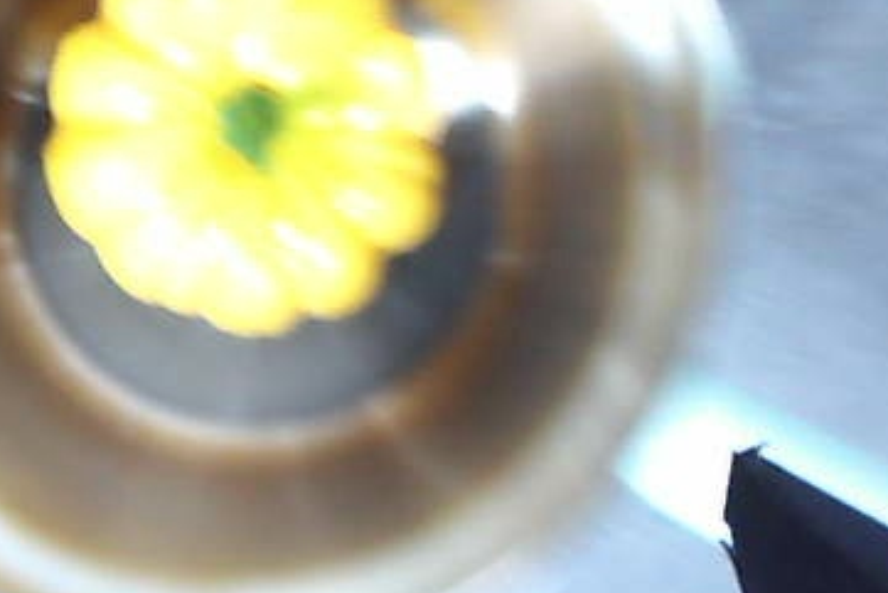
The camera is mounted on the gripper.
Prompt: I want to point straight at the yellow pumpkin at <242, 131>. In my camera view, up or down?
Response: up

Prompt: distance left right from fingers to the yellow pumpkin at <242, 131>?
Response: left by 14 millimetres

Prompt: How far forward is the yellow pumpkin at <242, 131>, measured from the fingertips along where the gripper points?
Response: approximately 93 millimetres

